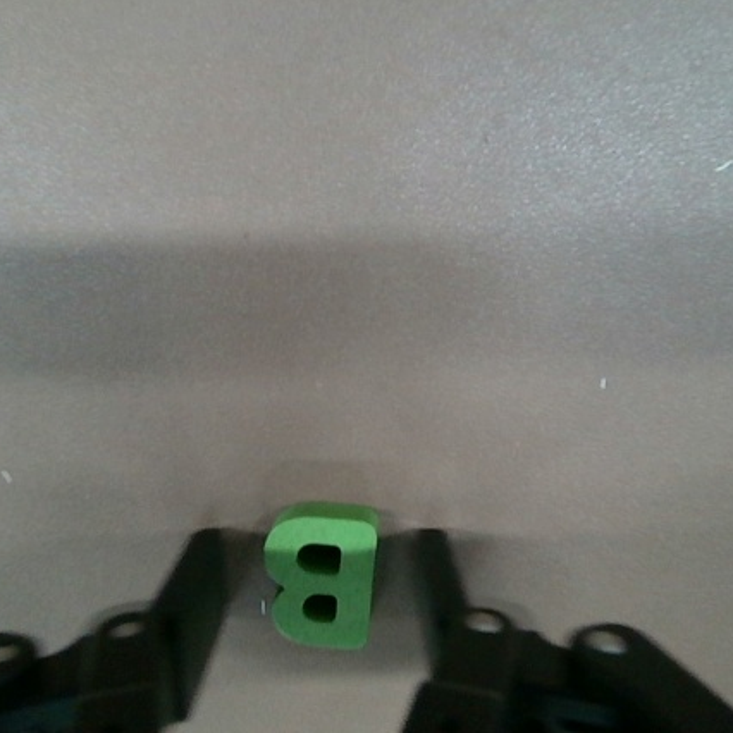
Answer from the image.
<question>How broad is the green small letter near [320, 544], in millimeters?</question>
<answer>I'd put it at 23 millimeters.</answer>
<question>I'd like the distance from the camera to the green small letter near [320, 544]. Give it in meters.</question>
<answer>Approximately 0.15 meters.</answer>
